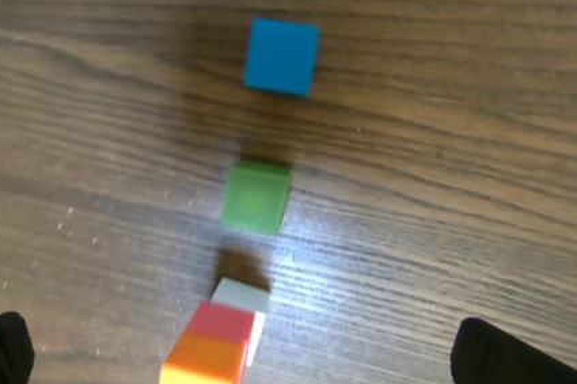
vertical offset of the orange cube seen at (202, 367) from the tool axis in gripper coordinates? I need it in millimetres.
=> For the arm to point straight at the orange cube seen at (202, 367), its up/down shift in the tool frame is 52 mm down.
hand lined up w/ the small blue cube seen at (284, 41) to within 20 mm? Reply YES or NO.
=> NO
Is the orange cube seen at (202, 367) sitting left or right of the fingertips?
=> The orange cube seen at (202, 367) lies to the gripper's left.
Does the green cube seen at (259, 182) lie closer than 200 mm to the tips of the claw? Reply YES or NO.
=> YES
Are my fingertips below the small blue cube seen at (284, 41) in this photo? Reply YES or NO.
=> YES.
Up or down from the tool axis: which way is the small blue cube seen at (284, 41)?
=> To aim directly at the small blue cube seen at (284, 41), the end effector must shift, in its own frame, up.
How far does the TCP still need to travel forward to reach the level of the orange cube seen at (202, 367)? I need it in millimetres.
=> Only counting the approach direction, the orange cube seen at (202, 367) is forward of the fingertip plane by 37 mm.
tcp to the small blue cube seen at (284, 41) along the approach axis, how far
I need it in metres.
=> Measured along the approach axis, the fingertips are short of the small blue cube seen at (284, 41) by 0.111 m.
